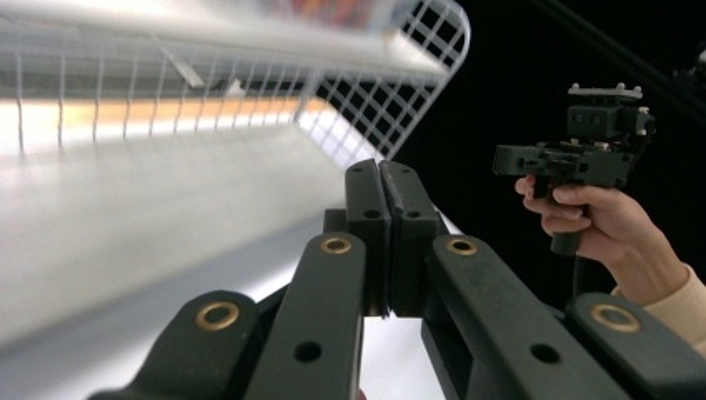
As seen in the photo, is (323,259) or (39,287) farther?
(39,287)

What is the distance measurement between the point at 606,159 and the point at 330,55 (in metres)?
0.255

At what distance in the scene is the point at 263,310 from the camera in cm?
6.4

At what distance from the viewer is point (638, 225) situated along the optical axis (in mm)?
341

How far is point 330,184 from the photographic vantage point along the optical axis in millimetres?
467

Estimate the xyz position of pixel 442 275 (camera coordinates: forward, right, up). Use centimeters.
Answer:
(7.0, 1.7, -1.5)

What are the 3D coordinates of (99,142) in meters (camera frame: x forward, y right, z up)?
(0.324, -0.230, 0.052)

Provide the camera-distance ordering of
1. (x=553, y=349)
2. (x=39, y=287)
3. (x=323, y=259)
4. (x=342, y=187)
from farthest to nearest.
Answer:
(x=342, y=187)
(x=39, y=287)
(x=323, y=259)
(x=553, y=349)

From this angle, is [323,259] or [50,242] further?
[50,242]

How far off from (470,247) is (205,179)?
0.331 meters

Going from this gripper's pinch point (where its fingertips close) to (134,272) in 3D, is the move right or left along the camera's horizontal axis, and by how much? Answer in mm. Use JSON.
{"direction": "left", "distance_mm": 163}

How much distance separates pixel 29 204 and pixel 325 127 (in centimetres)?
38.8

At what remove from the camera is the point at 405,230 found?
3.25 inches

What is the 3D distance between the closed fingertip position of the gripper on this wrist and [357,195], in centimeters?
1.3

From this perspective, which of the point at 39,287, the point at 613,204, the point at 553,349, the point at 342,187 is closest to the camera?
the point at 553,349

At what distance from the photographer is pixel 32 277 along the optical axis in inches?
8.86

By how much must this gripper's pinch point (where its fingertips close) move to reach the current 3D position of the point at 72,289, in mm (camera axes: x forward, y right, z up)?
(124, -187, -62)

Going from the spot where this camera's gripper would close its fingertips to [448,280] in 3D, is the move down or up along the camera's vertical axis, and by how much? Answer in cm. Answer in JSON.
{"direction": "down", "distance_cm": 2.0}

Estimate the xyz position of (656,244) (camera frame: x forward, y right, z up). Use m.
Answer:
(0.347, 0.294, -0.042)

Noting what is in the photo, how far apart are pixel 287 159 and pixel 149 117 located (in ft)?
0.515

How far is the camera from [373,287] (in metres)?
0.089

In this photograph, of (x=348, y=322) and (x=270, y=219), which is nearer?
(x=348, y=322)

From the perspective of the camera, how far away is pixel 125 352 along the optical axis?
0.234m

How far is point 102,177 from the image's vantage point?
11.84 inches

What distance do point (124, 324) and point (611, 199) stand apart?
0.415m

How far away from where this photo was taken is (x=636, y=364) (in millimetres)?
48

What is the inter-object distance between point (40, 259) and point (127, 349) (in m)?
0.082
